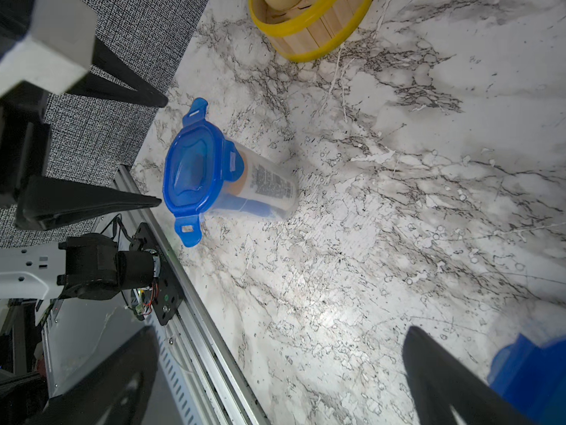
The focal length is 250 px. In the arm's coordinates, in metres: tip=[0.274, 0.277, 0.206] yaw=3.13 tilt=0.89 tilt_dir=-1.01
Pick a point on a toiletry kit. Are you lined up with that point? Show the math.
Toiletry kit: at (269, 181)
Spot straight below the gripper: (391, 298)
Gap right in the picture ~ -0.102 m
Gap up in the picture ~ 0.112 m
Picture right, in the arm's axes = (cos(yaw), sin(yaw)) = (cos(3.13), sin(3.13)) = (-1.000, 0.012)
Picture up, in the arm's axes = (-sin(yaw), cos(yaw)) = (-0.012, -1.000)
Move = gap right * picture right + gap up * picture up = -0.102 * (-1.000, 0.012) + 0.112 * (-0.012, -1.000) = (0.101, -0.113) m
Target = tip + move = (0.274, 0.277) + (0.101, -0.113) = (0.375, 0.164) m
Length of the move = sqrt(0.101**2 + (-0.113)**2) = 0.152 m
Lined up (within 0.02 m)? 0.152 >= 0.02, so no
